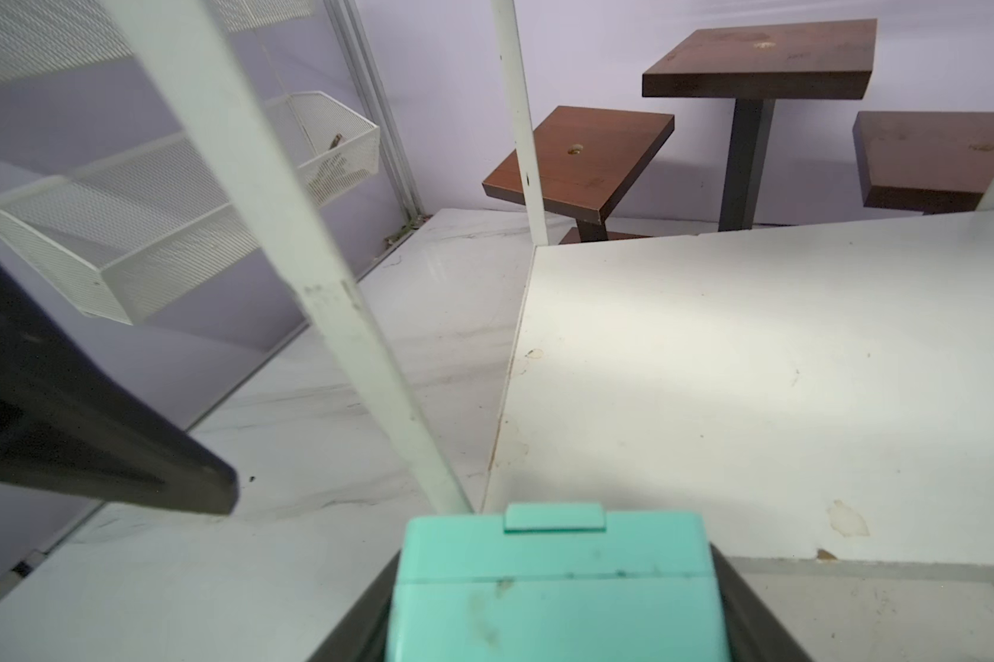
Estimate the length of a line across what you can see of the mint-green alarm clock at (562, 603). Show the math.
Actual span ≈ 5.8 cm
Opposite edges: (392, 603), (720, 603)
Span in the image = 720 - 392 = 328 px
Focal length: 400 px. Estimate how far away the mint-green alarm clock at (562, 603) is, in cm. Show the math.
Distance from the camera = focal length * actual span / span in the image = 400 * 5.8 / 328 = 7.1 cm
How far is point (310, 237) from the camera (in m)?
0.061
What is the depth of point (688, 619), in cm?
6.8
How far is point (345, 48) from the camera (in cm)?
62.1
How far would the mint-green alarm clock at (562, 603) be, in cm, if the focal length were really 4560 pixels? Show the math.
Distance from the camera = focal length * actual span / span in the image = 4560 * 5.8 / 328 = 80.6 cm
